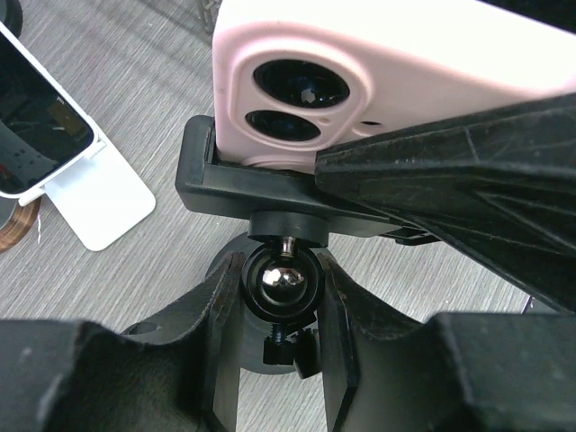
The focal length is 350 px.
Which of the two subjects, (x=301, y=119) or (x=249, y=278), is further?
(x=249, y=278)

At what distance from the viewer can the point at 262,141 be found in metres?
0.080

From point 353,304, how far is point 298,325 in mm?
18

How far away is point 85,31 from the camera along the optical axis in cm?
32.3

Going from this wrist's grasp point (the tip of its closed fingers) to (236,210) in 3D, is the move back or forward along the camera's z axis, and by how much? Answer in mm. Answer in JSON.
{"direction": "back", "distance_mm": 39}

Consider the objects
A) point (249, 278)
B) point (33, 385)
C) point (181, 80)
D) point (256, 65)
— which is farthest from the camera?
point (181, 80)

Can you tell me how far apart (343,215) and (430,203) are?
1.33 inches

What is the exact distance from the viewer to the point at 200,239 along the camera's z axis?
288 millimetres

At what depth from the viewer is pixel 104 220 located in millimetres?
281

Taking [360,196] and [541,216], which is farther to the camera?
[360,196]

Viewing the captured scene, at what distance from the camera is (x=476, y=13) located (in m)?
0.048

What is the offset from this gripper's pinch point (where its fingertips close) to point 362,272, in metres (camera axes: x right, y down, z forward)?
(0.063, 0.026, 0.138)

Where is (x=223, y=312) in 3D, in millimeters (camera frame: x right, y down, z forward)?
(-16, 23, 85)

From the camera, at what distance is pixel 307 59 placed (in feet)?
0.171

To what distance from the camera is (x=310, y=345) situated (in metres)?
0.042

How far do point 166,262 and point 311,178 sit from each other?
21.6cm

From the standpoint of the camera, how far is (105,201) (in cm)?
28.4

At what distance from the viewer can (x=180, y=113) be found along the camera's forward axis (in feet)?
1.017

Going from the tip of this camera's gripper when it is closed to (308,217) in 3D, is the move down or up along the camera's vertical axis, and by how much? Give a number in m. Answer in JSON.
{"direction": "up", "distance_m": 0.018}

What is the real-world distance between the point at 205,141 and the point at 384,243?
22.5 cm

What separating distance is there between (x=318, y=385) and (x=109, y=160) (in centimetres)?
29.3

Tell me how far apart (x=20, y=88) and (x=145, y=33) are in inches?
6.17

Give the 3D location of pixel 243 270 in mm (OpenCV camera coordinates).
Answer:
(-14, 16, 110)

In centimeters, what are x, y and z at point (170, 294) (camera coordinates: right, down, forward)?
(-9.4, 6.1, 27.9)

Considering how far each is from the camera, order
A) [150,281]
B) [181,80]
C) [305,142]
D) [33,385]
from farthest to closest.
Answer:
[181,80] > [150,281] > [305,142] > [33,385]

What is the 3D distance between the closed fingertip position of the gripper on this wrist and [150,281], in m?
0.172

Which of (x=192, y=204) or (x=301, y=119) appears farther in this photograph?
(x=192, y=204)
